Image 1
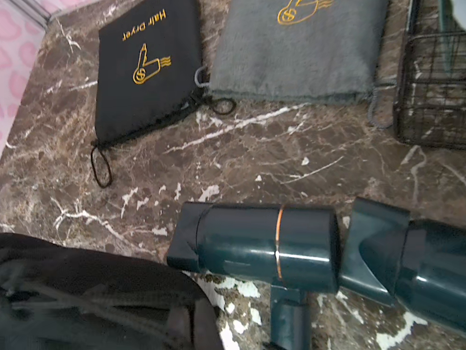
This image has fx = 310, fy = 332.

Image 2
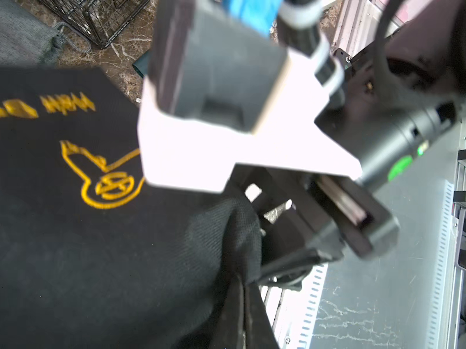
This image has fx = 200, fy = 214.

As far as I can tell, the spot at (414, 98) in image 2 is 4 inches from the camera.
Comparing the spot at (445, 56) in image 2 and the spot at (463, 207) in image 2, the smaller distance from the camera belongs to the spot at (445, 56) in image 2.
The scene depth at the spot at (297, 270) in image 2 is 4 inches.
